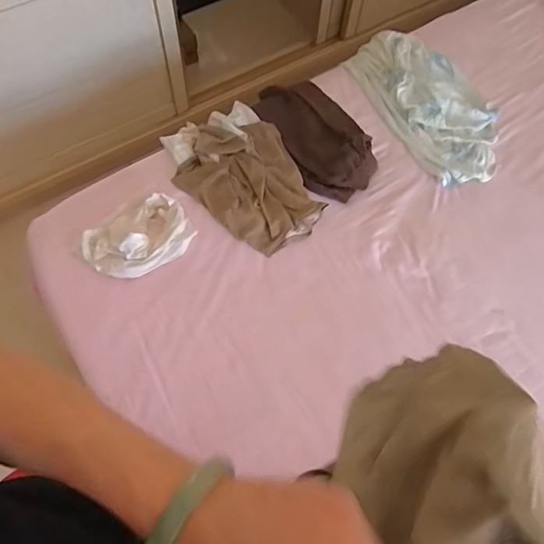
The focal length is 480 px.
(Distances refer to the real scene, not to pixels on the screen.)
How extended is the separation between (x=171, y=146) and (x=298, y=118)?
0.32m

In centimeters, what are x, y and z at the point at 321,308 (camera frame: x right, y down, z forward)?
(10.0, 7.3, 96.2)

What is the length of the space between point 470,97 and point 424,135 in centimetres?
18.8

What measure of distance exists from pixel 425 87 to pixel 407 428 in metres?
1.10

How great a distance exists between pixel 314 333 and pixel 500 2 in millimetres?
1204

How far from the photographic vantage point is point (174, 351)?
938 mm

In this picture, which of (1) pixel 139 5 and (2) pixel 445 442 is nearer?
(2) pixel 445 442

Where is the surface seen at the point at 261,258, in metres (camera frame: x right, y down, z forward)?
(-0.023, -0.029, 1.024)

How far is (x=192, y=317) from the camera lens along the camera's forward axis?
3.165 ft

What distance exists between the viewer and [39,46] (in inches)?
46.59

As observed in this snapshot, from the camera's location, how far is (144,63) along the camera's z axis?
138.9 centimetres

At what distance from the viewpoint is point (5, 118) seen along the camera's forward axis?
1.28 meters

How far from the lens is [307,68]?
70.16 inches

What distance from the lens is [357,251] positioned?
1.03 meters

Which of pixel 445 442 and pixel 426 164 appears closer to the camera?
pixel 445 442

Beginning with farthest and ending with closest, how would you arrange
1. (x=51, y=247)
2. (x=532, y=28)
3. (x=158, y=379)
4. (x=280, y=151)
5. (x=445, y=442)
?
(x=532, y=28) → (x=280, y=151) → (x=51, y=247) → (x=158, y=379) → (x=445, y=442)

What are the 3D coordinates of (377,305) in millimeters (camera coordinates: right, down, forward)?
(215, 67, 966)

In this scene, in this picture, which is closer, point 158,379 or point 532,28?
point 158,379

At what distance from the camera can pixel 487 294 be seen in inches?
39.76

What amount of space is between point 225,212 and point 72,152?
28.32 inches

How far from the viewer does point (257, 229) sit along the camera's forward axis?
1040mm

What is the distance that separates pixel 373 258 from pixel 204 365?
42.2 centimetres

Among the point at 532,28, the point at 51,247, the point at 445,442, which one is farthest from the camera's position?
the point at 532,28
